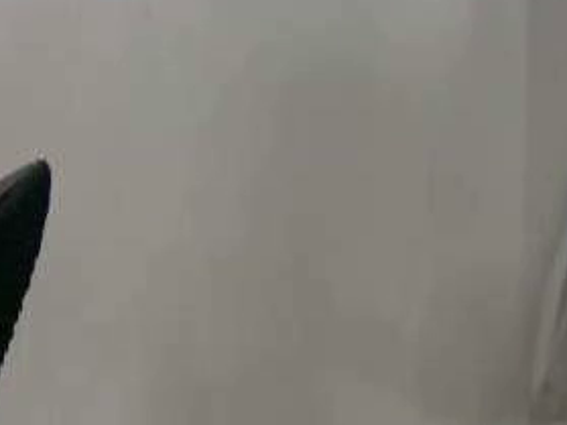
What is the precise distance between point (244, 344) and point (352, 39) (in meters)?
0.182

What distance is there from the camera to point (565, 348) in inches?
16.69

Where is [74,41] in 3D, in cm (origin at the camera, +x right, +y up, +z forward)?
(-13.9, 8.5, 42.9)

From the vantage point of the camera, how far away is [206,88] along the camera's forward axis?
442 mm

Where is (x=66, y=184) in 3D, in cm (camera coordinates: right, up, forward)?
(-15.1, 1.5, 45.1)

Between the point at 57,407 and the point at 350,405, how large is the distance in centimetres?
22.0

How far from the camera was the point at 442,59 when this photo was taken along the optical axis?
1.473 feet

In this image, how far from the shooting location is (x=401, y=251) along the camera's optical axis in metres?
0.479

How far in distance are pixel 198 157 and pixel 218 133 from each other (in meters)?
0.019

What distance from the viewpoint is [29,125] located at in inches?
17.34

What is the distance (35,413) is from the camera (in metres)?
0.490

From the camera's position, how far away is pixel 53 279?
1.532 feet

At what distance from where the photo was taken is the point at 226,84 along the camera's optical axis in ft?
1.453

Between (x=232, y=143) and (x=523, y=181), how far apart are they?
20.6 centimetres

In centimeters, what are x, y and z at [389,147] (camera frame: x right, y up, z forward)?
(7.3, 3.4, 46.1)

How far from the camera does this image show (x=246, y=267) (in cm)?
47.4

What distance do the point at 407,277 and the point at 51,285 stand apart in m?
0.256

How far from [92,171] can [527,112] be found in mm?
302
